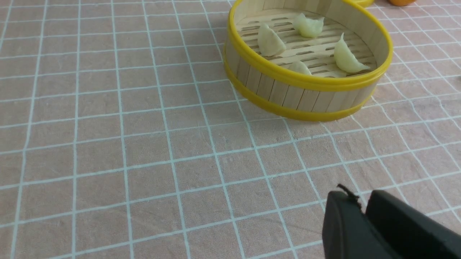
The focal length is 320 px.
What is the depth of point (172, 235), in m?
0.301
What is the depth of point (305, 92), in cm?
37.7
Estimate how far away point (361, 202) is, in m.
0.349
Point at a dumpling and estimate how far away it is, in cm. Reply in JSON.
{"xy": [272, 47], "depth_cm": 42.8}
